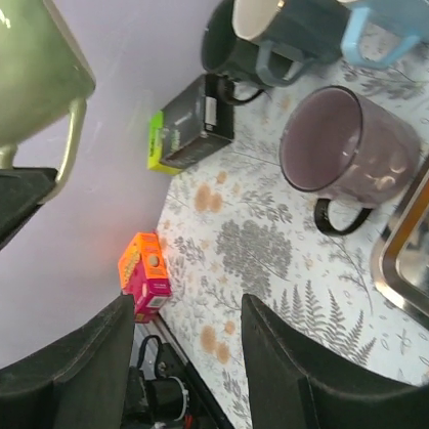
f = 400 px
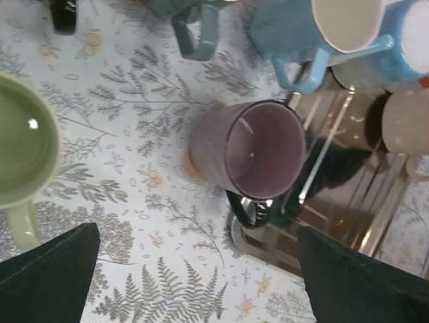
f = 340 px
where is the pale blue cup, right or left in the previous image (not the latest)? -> Right.
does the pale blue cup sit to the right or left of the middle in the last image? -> Right.
